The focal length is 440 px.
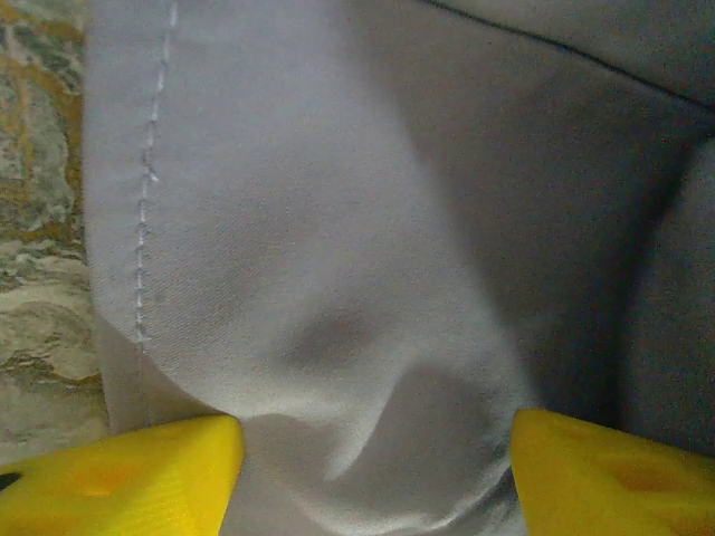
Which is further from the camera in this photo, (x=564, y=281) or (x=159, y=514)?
(x=564, y=281)

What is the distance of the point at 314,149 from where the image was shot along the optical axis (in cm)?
8.1

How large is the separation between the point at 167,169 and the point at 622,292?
0.113 m

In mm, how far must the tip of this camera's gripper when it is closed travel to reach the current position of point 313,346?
22

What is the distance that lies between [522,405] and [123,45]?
11.8 centimetres

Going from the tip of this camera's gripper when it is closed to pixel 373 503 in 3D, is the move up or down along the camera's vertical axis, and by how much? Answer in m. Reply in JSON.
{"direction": "down", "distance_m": 0.025}

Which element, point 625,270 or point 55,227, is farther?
point 625,270

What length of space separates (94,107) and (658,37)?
4.55 inches

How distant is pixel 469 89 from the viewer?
0.287 ft

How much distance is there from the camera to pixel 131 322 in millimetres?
76

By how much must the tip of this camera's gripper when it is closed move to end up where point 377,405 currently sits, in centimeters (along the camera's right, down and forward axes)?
(0.2, -0.2, 1.2)

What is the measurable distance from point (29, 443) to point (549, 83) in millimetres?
123

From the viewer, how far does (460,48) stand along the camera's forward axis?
84mm

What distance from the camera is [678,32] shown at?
9.9cm

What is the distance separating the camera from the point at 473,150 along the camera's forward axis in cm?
9.3

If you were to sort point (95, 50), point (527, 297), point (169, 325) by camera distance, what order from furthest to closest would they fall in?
point (527, 297)
point (169, 325)
point (95, 50)

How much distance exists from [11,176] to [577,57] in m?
0.108

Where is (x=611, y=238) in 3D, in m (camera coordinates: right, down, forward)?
(0.065, -0.008, 0.114)

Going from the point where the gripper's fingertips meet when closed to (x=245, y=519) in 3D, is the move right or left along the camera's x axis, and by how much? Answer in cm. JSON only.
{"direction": "left", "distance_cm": 2.9}

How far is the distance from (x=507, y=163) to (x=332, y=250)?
4.4cm

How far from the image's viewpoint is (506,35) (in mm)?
87

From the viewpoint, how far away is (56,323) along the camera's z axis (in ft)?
0.231

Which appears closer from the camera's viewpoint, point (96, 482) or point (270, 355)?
point (96, 482)

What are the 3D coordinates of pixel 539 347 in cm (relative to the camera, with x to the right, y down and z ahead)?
(4.7, 2.1, 11.6)

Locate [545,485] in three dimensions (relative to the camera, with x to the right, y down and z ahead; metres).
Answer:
(0.032, 0.038, 0.077)

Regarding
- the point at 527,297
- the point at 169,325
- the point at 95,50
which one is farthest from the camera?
the point at 527,297

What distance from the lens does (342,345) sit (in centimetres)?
9.7
